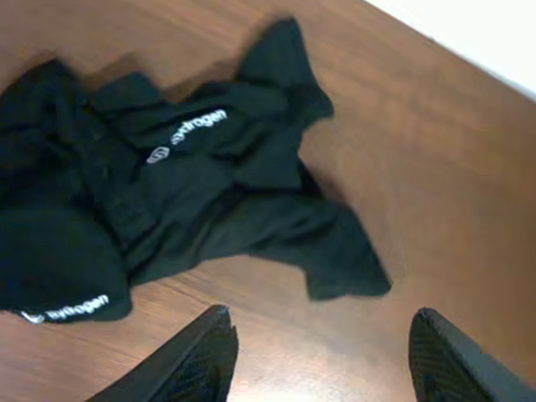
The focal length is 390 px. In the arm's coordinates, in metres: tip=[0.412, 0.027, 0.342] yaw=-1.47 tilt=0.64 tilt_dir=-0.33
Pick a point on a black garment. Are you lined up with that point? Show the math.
Black garment: pixel (121, 185)
Going straight down, the gripper lands at: (227, 258)
Offset right in the picture ≈ -0.104 m
Offset up in the picture ≈ 0.070 m
Picture right, in the arm's axes = (cos(yaw), sin(yaw)) = (cos(-1.47), sin(-1.47)) = (0.101, -0.995)
Picture up, in the arm's axes = (-sin(yaw), cos(yaw)) = (0.995, 0.101)
Move = offset right × picture right + offset up × picture up = -0.104 × (0.101, -0.995) + 0.070 × (0.995, 0.101) = (0.059, 0.111) m
Goal = tip + move = (0.412, 0.027) + (0.059, 0.111) = (0.471, 0.138) m
Distance to move = √(0.059² + 0.111²) = 0.126 m
Lined up (within 0.02 m)? 0.126 ≥ 0.02, so no
